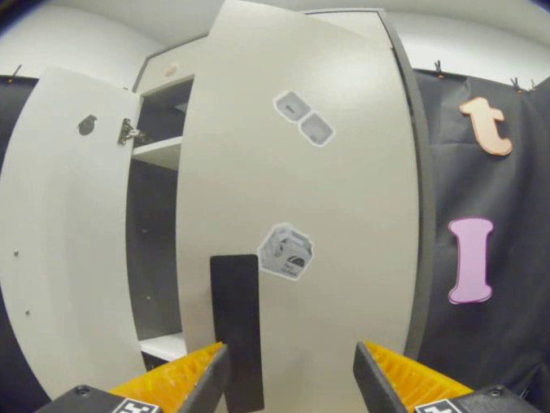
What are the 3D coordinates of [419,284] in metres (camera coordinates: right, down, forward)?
(0.172, 0.099, 0.262)

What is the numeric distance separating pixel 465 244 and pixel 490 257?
0.359 feet

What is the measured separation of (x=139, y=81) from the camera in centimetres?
49.4

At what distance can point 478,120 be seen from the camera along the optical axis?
0.713 m

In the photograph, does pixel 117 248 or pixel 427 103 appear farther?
pixel 427 103

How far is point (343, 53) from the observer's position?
29.8cm

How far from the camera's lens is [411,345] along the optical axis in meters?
0.253

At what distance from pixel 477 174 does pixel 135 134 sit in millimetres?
1007

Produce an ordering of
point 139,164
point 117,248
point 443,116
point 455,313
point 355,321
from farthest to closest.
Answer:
point 443,116
point 455,313
point 139,164
point 117,248
point 355,321

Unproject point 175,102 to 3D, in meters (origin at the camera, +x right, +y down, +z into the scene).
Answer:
(-0.238, -0.293, 0.552)

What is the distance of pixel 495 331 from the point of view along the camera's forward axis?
0.559 metres

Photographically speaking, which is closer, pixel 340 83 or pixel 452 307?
pixel 340 83

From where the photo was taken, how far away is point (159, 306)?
1.700ft

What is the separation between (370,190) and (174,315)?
0.563m

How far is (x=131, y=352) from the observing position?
38.8 cm

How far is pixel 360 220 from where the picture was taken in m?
0.267

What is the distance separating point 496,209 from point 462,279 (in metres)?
0.304

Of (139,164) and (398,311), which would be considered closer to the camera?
(398,311)

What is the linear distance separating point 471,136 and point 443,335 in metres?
0.818

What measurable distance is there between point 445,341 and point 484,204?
1.822 feet

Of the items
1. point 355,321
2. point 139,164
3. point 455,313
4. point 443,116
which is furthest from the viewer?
point 443,116

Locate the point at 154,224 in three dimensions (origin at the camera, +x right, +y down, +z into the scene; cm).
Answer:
(-27.1, 3.7, 54.1)

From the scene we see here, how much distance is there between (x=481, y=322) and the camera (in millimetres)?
598
